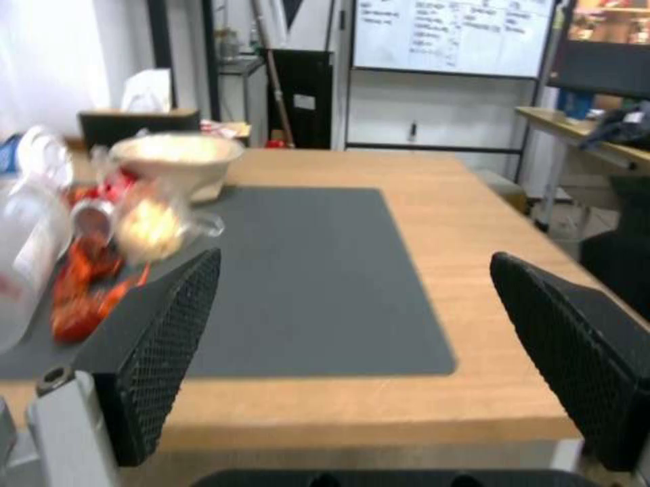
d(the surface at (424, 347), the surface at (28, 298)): 14 inches
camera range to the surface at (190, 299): 3 inches
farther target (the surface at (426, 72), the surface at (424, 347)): The surface at (426, 72)
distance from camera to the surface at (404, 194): 24 inches
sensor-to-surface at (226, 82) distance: 70 inches
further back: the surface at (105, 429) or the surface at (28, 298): The surface at (28, 298)
